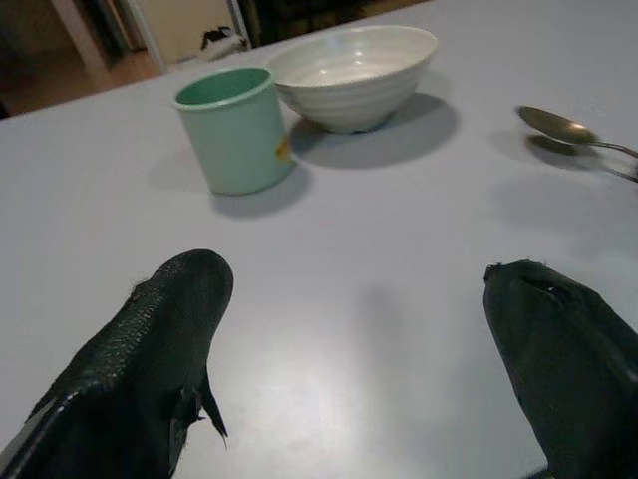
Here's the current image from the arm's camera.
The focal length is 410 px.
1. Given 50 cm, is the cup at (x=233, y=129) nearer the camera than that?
yes
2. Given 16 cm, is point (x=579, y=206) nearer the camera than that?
no
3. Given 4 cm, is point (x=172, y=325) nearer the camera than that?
no
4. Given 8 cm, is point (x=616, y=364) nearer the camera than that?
yes
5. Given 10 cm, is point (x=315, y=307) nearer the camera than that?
no
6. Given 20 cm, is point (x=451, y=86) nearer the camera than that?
no
